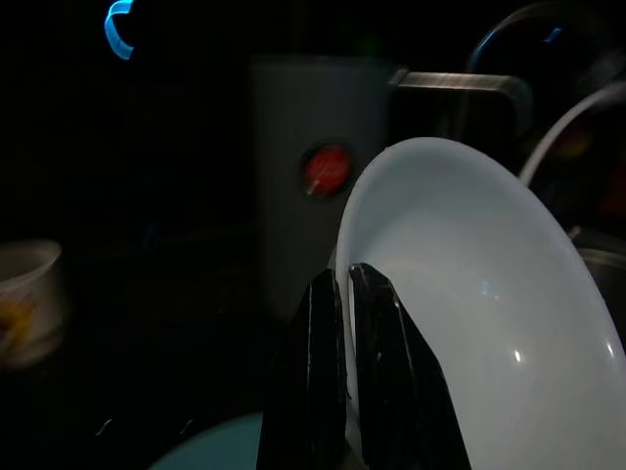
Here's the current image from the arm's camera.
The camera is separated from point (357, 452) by 8.0 cm.
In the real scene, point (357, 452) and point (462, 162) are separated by 11.9 cm, point to point.
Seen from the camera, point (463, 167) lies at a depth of 16.1 cm.
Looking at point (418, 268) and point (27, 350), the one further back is point (27, 350).
